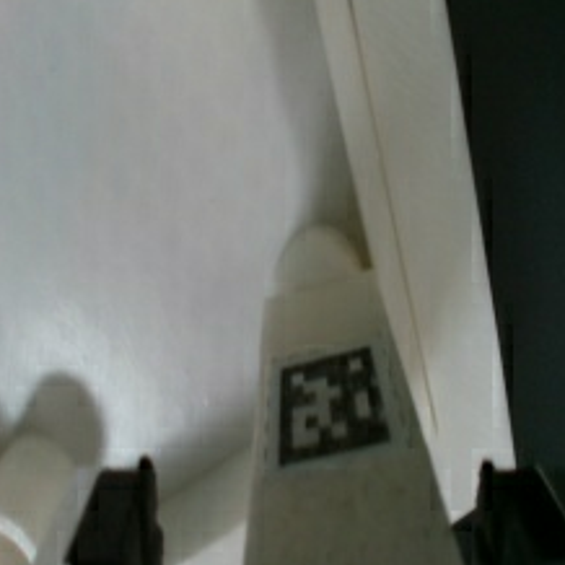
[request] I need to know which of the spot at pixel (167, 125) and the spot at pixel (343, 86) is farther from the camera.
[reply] spot at pixel (167, 125)
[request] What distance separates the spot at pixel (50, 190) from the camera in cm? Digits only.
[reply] 13.3
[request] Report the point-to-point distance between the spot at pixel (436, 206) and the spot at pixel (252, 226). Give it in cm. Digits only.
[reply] 5.8
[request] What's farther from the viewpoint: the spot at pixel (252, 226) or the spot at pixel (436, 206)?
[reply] spot at pixel (252, 226)
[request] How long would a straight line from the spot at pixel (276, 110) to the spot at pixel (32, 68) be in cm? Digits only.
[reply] 7.4
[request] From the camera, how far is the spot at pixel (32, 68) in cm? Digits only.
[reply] 12.5
